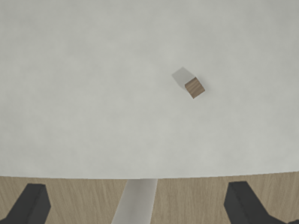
Q1. The block at (195, 88) is how far from the camera? Report lengths in centimeters.
A1. around 39.8 cm

Q2. Find which of the spot at pixel (279, 200) and the spot at pixel (7, 57) lies farther from the camera.
A2. the spot at pixel (279, 200)

Q3. From this vantage point, how far off is the spot at pixel (100, 136)? Report lengths in centimeters.
A3. around 46.5 cm

Q4. What's the distance to the spot at pixel (86, 155) from the camera position? Report lengths in centimeters.
A4. around 48.1 cm

